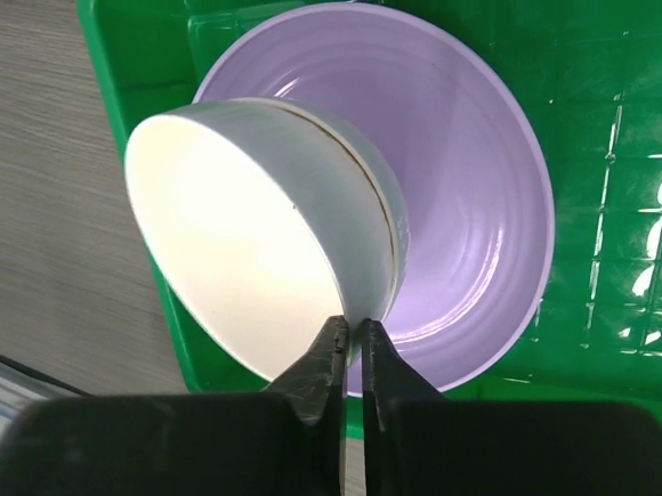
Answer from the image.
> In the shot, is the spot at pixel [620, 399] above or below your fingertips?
below
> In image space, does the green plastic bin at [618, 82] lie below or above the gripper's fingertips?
above
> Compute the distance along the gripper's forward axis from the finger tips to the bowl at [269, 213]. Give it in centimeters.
5.8 cm
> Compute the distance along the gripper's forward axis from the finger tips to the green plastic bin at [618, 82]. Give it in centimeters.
10.7 cm
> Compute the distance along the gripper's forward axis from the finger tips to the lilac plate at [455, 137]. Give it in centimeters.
9.6 cm
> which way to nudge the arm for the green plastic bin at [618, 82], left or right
right
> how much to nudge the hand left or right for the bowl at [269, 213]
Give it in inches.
1.5 in left
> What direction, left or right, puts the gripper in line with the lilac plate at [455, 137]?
right
